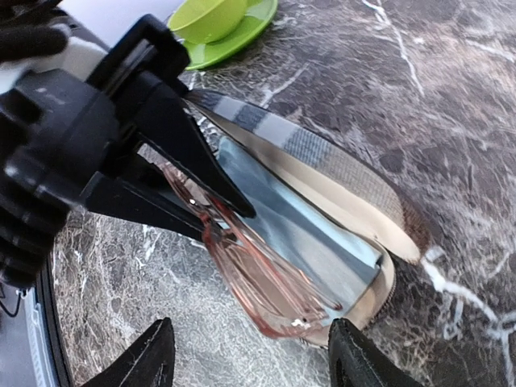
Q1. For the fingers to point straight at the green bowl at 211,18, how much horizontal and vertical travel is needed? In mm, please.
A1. 45 to the left, then 151 up

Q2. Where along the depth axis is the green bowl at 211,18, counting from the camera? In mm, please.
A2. 266

